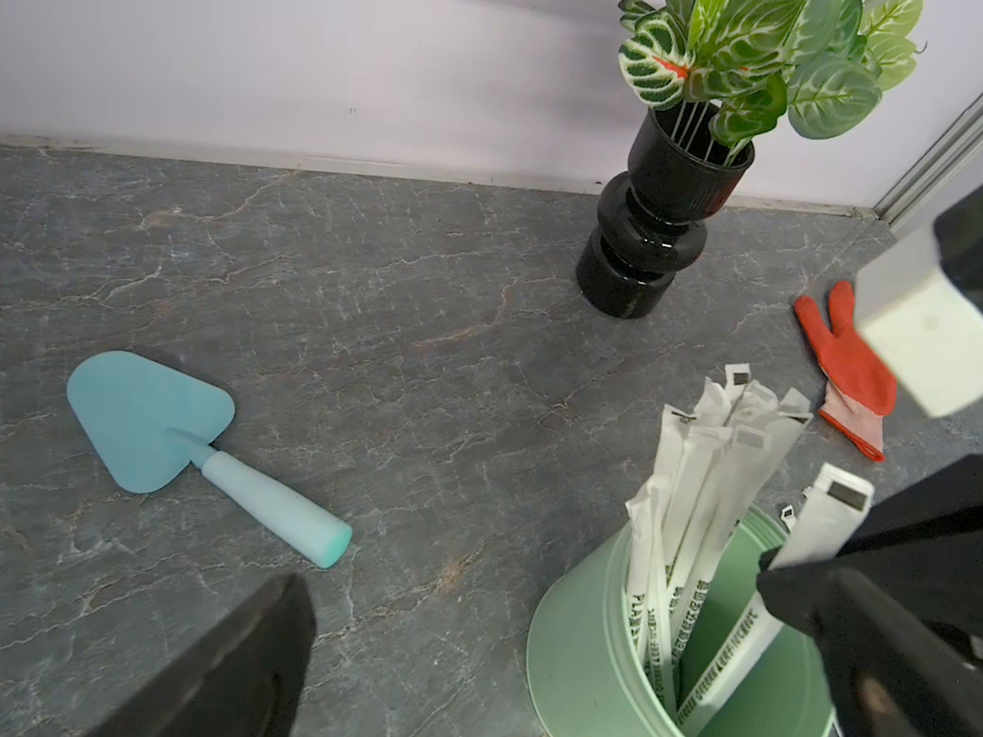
How far should you strafe to line up with the mint-green cup? A rough figure will do. Answer in a sentence.
The lateral offset of the mint-green cup from the gripper fingertips is 24 millimetres to the right.
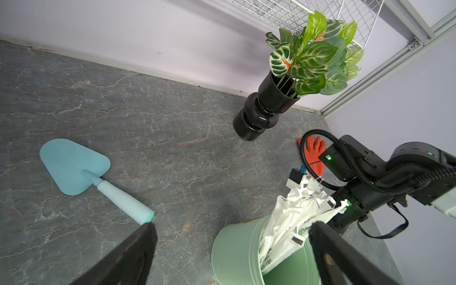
How far should you strafe to line up with the teal trowel? A rough figure will do. Answer in a sentence.
The lateral offset of the teal trowel from the gripper fingertips is 260 millimetres to the left.
